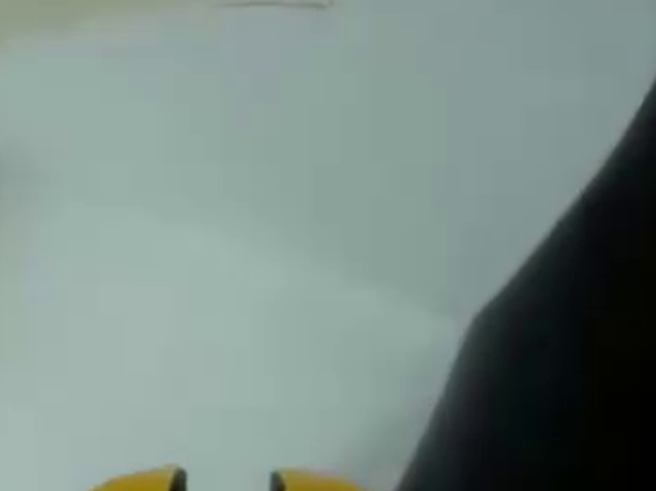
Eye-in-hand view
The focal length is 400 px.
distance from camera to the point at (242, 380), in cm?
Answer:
The range from the camera to the point at (242, 380) is 62.5 centimetres.
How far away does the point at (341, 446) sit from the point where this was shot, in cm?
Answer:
The point at (341, 446) is at a depth of 57.0 centimetres.
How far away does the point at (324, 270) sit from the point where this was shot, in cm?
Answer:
The point at (324, 270) has a depth from the camera of 66.3 centimetres.
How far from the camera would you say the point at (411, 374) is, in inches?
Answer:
The distance between the lens and the point at (411, 374) is 23.4 inches.
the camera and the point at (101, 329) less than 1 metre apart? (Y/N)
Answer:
Y
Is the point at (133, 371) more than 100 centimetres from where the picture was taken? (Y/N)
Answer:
N
